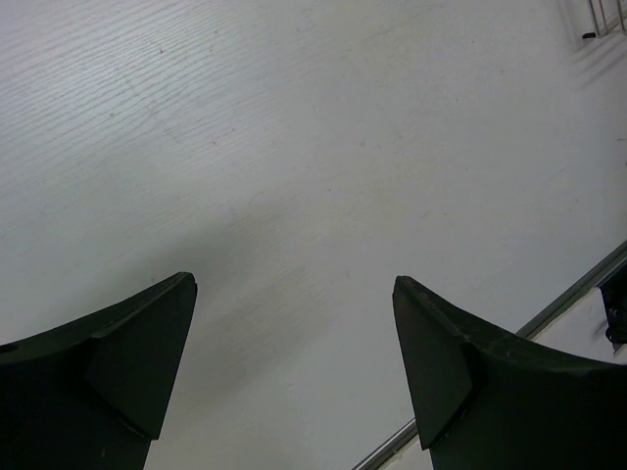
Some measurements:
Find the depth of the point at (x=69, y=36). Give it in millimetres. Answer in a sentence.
The estimated depth of the point at (x=69, y=36) from the camera is 253 mm.

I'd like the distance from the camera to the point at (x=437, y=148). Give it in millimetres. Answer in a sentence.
The point at (x=437, y=148) lies at roughly 381 mm from the camera.

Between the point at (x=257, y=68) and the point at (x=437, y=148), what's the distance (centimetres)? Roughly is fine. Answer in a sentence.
From the point at (x=257, y=68) to the point at (x=437, y=148) it is 19 cm.

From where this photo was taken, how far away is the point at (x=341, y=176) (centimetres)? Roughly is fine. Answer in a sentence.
The point at (x=341, y=176) appears at a camera distance of 35 cm.

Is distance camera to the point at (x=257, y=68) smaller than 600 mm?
Yes

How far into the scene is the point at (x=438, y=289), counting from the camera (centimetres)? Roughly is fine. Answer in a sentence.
The distance between the lens and the point at (x=438, y=289) is 41 cm.

